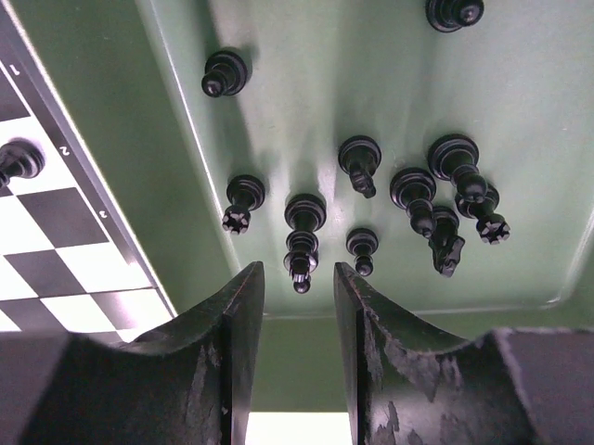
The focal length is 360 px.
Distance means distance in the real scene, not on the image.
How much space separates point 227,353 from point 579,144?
0.155 metres

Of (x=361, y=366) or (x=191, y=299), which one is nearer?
(x=361, y=366)

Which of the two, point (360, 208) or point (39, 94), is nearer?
point (39, 94)

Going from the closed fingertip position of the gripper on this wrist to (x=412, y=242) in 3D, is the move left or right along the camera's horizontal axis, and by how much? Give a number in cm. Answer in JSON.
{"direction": "right", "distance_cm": 5.7}

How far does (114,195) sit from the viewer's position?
10.5cm

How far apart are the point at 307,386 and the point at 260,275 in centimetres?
7.7

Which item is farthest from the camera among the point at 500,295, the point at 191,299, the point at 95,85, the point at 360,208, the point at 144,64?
the point at 500,295

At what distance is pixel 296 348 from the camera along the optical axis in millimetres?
202

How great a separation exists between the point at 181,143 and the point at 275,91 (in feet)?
0.145

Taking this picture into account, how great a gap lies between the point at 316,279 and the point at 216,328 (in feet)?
0.397

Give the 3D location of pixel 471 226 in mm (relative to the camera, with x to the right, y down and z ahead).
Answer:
(81, 0, 171)

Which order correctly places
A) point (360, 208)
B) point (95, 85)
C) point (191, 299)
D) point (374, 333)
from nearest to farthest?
point (374, 333) → point (95, 85) → point (191, 299) → point (360, 208)

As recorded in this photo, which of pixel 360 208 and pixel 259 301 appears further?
pixel 360 208

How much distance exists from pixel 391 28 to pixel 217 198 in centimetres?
10.1

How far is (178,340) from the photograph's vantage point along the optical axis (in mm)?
73

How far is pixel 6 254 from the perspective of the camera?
0.604 ft

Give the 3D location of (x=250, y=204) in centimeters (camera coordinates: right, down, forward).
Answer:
(-2.2, -1.0, 15.9)

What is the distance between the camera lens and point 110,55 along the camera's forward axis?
10.8 cm

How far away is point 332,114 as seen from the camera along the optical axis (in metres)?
0.145

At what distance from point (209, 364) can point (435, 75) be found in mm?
124

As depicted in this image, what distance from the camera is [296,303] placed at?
0.695 ft

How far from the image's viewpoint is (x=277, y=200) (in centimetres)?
17.1

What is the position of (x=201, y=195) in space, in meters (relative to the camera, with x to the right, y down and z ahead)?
(-0.045, -0.014, 0.166)

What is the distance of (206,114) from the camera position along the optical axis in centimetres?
14.8

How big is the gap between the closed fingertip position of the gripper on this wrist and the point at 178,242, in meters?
0.048

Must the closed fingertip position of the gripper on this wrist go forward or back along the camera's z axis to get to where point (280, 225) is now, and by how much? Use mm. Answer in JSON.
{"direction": "forward", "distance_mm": 30}

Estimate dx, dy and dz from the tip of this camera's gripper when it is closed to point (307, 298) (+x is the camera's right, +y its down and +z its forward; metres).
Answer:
(0.006, 0.022, 0.059)
